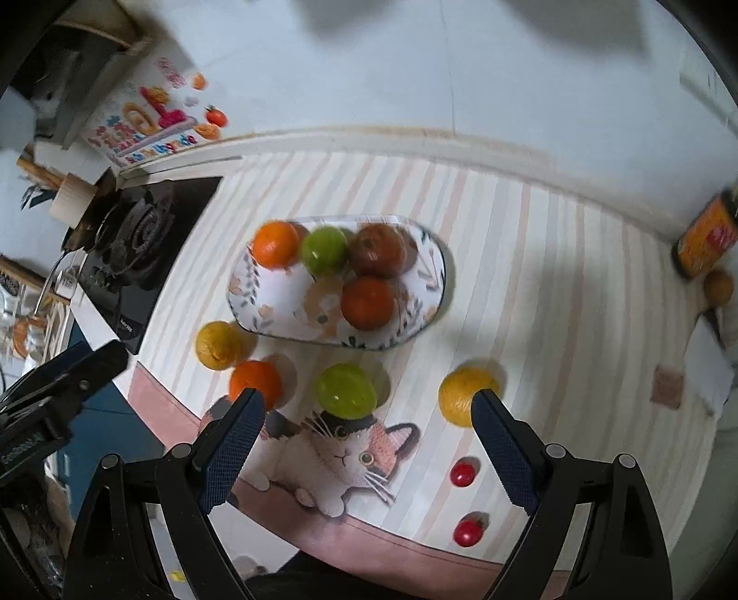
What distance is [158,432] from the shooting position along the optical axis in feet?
1.139

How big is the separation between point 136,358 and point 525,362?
0.620m

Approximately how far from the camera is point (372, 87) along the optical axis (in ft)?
0.945

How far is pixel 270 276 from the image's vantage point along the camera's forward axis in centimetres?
36.5

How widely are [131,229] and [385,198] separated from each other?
0.626m

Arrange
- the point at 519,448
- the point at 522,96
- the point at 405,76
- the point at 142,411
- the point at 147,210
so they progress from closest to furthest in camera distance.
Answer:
the point at 519,448, the point at 522,96, the point at 405,76, the point at 142,411, the point at 147,210

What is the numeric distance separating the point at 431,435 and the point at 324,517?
15.6 cm

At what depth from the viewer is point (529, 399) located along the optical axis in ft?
0.828

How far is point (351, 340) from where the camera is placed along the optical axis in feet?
0.970

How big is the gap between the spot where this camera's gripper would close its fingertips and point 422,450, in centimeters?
17.8

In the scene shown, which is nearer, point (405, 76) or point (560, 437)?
point (560, 437)

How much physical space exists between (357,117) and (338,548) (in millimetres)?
570

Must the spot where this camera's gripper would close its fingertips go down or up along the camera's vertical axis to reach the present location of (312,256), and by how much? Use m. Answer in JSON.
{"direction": "up", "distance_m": 0.099}

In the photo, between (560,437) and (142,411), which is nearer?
(560,437)

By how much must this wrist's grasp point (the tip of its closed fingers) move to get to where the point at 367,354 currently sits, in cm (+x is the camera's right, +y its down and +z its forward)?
(-0.1, 0.7, 18.1)

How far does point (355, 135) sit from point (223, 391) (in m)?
0.417

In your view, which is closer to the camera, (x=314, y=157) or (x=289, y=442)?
(x=289, y=442)

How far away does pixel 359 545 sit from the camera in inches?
9.48

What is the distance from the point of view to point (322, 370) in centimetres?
31.6

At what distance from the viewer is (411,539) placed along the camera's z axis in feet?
0.761

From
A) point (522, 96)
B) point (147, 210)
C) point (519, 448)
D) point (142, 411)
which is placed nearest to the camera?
point (519, 448)

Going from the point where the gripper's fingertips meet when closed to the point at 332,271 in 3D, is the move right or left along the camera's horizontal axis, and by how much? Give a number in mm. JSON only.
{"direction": "left", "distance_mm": 39}

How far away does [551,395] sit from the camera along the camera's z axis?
0.246 metres

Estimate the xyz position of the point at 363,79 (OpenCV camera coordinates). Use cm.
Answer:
(-0.4, -30.4, 27.8)

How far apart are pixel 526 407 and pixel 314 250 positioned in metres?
0.282

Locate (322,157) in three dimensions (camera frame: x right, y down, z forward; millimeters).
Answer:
(-75, -266, 430)

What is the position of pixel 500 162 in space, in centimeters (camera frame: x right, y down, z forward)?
(18.4, -20.9, 32.3)
